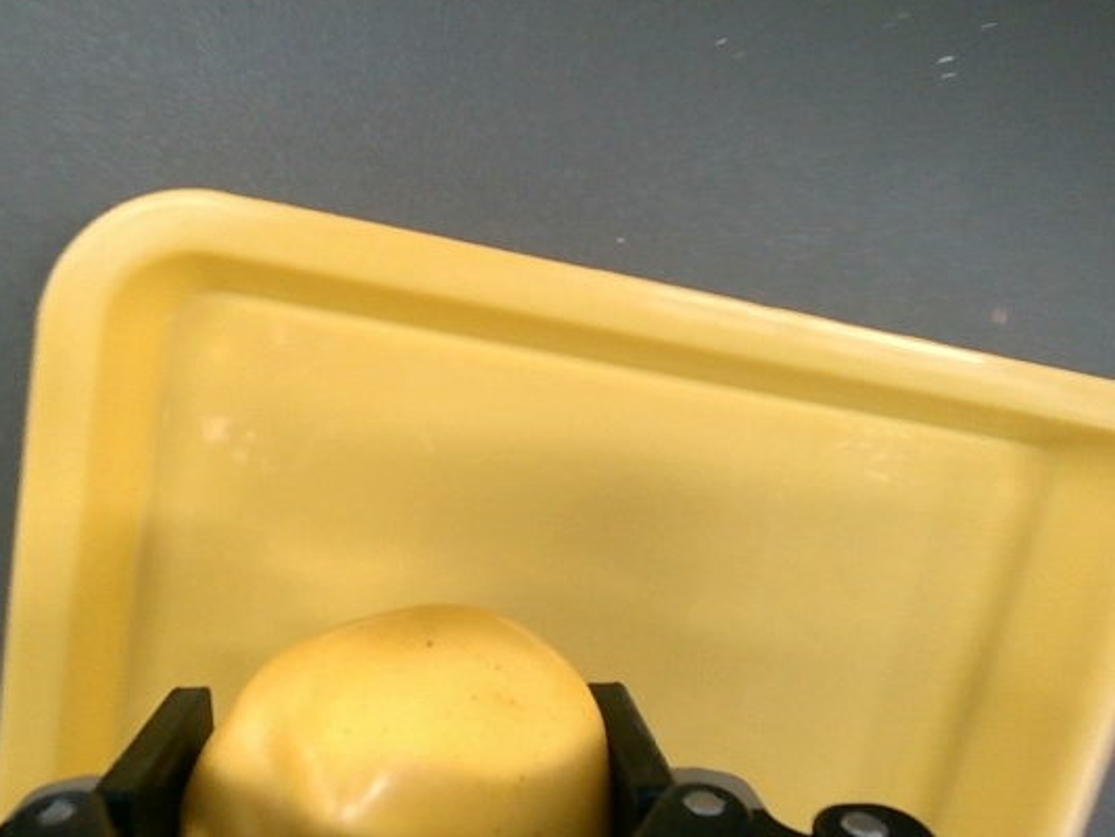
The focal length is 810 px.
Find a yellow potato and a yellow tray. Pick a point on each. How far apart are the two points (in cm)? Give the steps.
Yellow potato: at (401, 781), depth ≈ 11.6 cm
Yellow tray: at (825, 535), depth ≈ 26.2 cm
Difference in the image plane ≈ 13.0 cm
Depth difference = 26.2 - 11.6 = 14.6 cm
Total distance = √(difference in the image plane² + depth difference²) = √(13.0² + 14.6²) = 19.5 cm
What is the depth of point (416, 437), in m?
0.237
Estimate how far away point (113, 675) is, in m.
0.231
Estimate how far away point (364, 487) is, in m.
0.237
